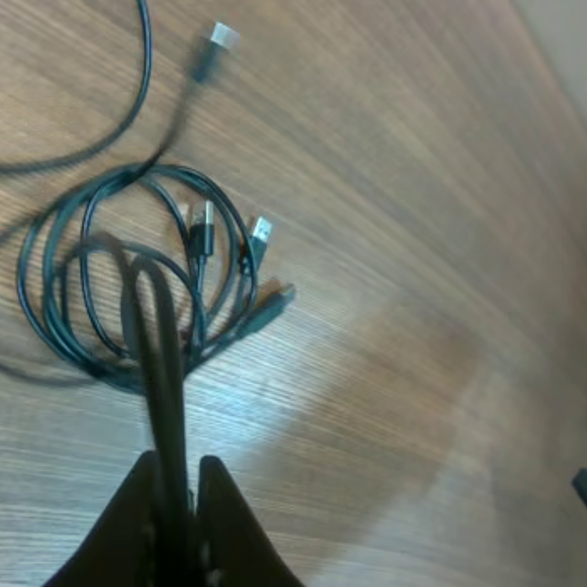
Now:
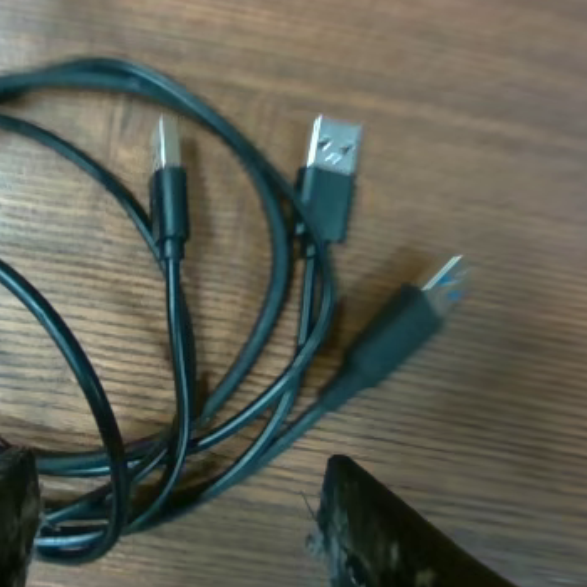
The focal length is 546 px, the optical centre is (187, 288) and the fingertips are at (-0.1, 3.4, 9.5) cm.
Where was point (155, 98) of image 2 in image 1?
[207, 193]
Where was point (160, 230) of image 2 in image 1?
[200, 250]
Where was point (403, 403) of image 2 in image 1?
[260, 344]
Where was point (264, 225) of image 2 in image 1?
[228, 257]
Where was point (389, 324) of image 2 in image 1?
[265, 308]
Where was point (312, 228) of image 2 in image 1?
[250, 261]
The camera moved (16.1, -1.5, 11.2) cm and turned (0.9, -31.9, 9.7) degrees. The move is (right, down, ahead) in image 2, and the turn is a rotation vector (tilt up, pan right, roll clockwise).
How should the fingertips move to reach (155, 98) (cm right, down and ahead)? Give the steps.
In image 1: (207, 193)
Lens distortion: small
With the camera's turn undone = (207, 193) rotated by (-0.9, 31.9, -9.7) degrees = (532, 153)
Shift in x = 532 - 155 = 377 px
Pixels from centre = 532 - 187 = 345 px
Depth = (focal length * move right - pixels from centre * move ahead) / shift = (546 * 16.1 - 345 * 11.2) / 377 = (8790.6 - 3864) / 377 = 4926.6 / 377 = 13.1 cm
Right of the camera = (x - centre x) * depth / focal length = (155 - 187) * 13.1 / 546 = -0.8 cm
Down from the camera = (y - centre y) * depth / focal length = (98 - 288) * 13.1 / 546 = -4.6 cm
From the fingertips = (right, down, depth) - fingertips = (-0.8, -4.6, 13.1) - (-0.1, 3.4, 9.5) = (-0.7, -8.0, 3.6) cm
Would the fingertips close on that exact spot? no
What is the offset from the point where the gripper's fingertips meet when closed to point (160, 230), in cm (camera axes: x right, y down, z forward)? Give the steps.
In image 1: (200, 250)
Lens distortion: small
With the camera's turn undone = (200, 250) rotated by (-0.9, 31.9, -9.7) degrees = (535, 221)
Shift in x = 535 - 160 = 375 px
Pixels from centre = 535 - 187 = 348 px
Depth = (focal length * move right - pixels from centre * move ahead) / shift = (546 * 16.1 - 348 * 11.2) / 375 = (8790.6 - 3897.6) / 375 = 4893 / 375 = 13.0 cm
Right of the camera = (x - centre x) * depth / focal length = (160 - 187) * 13.0 / 546 = -0.6 cm
Down from the camera = (y - centre y) * depth / focal length = (230 - 288) * 13.0 / 546 = -1.4 cm
From the fingertips = (right, down, depth) - fingertips = (-0.6, -1.4, 13.0) - (-0.1, 3.4, 9.5) = (-0.5, -4.8, 3.5) cm
Would the fingertips close on that exact spot? no
